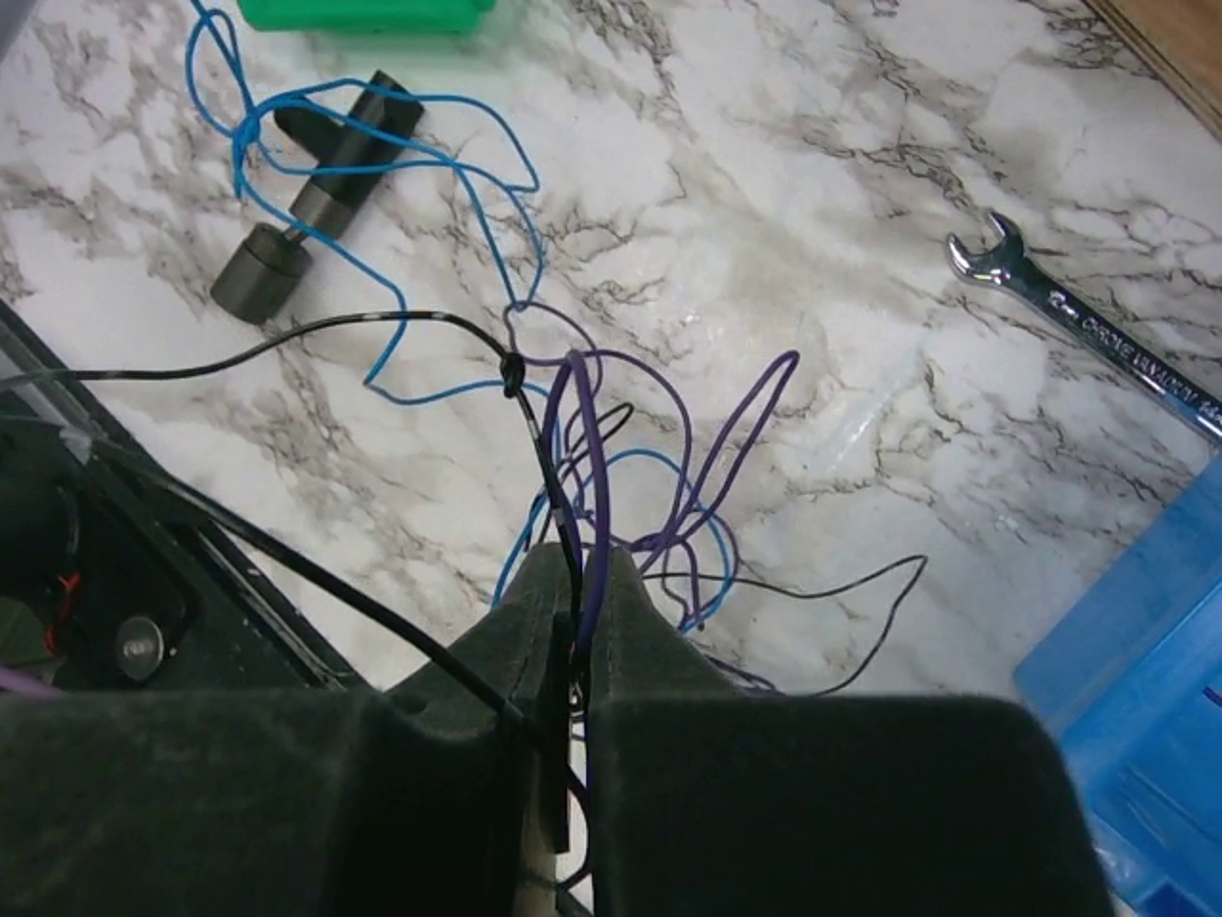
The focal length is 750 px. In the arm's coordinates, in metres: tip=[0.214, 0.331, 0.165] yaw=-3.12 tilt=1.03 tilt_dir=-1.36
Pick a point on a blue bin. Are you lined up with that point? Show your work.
Blue bin: pixel (1121, 682)
Going straight down, the gripper lands at: (717, 562)
Offset right in the picture ~ 0.107 m
Offset up in the picture ~ -0.028 m
Picture right, in the arm's axes = (cos(yaw), sin(yaw)) = (cos(-3.12), sin(-3.12)) = (-1.000, -0.022)
Picture up, in the arm's axes = (-sin(yaw), cos(yaw)) = (0.022, -1.000)
Move = offset right * picture right + offset up * picture up = 0.107 * (-1.000, -0.022) + (-0.028) * (0.022, -1.000) = (-0.108, 0.026) m
New position = tip + move = (0.214, 0.331) + (-0.108, 0.026) = (0.106, 0.357) m
Distance to move = sqrt((-0.108)**2 + 0.026**2) = 0.111 m
Lined up (within 0.02 m)? 0.111 >= 0.02, so no
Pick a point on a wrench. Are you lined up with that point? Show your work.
Wrench: pixel (1003, 268)
Going straight down, the gripper lands at: (717, 562)
Offset right in the picture ~ 0.107 m
Offset up in the picture ~ 0.103 m
Picture right, in the arm's axes = (cos(yaw), sin(yaw)) = (cos(-3.12), sin(-3.12)) = (-1.000, -0.022)
Picture up, in the arm's axes = (-sin(yaw), cos(yaw)) = (0.022, -1.000)
Move = offset right * picture right + offset up * picture up = 0.107 * (-1.000, -0.022) + 0.103 * (0.022, -1.000) = (-0.105, -0.105) m
New position = tip + move = (0.214, 0.331) + (-0.105, -0.105) = (0.109, 0.226) m
Distance to move = sqrt((-0.105)**2 + (-0.105)**2) = 0.148 m
Lined up (within 0.02 m)? 0.148 >= 0.02, so no
